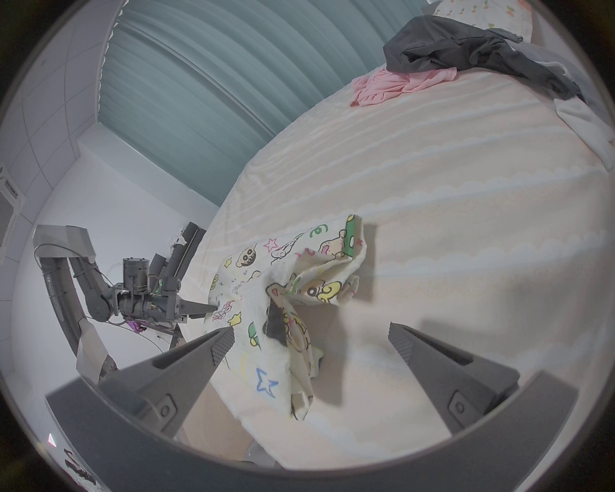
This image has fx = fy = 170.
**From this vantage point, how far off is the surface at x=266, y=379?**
0.098 meters.

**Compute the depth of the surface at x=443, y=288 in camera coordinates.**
0.102 meters.

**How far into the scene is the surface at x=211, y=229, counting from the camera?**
0.939 meters.

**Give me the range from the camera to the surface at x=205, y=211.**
2.356 meters.

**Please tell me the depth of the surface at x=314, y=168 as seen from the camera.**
0.357 meters.

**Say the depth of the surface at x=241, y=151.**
1.602 meters.

